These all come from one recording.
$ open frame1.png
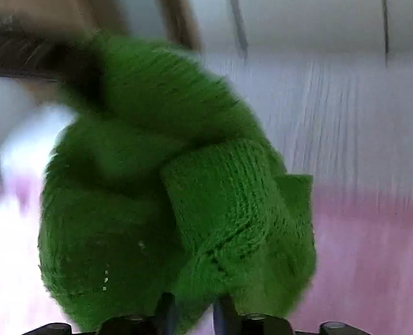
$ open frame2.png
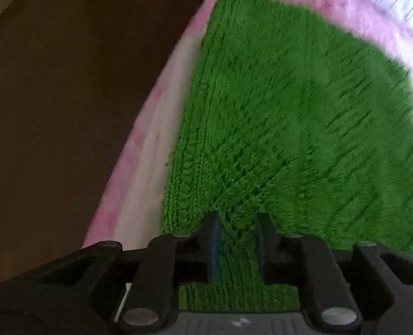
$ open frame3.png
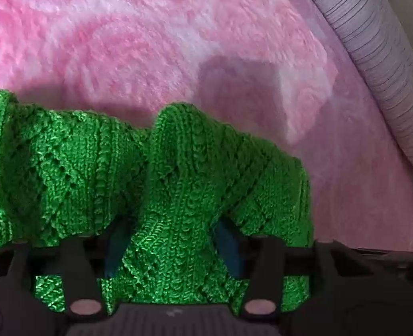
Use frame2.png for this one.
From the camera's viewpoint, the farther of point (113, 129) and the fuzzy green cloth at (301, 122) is point (113, 129).
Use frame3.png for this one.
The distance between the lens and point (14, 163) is 11 cm.
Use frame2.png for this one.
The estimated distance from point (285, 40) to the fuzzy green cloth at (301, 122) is 7 cm.
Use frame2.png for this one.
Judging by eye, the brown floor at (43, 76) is 87 cm from the camera.
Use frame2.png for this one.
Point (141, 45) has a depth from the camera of 98 cm.
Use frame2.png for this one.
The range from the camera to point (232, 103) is 20 cm.
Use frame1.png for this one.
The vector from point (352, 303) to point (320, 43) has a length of 183 cm.
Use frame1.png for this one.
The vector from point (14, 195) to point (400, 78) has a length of 124 cm.
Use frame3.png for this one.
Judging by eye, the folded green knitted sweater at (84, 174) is 13 cm from the camera.
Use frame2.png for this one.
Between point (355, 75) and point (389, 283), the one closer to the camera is point (389, 283).
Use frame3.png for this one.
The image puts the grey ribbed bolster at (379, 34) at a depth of 49 cm.
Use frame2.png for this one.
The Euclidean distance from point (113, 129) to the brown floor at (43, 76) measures 28 cm.
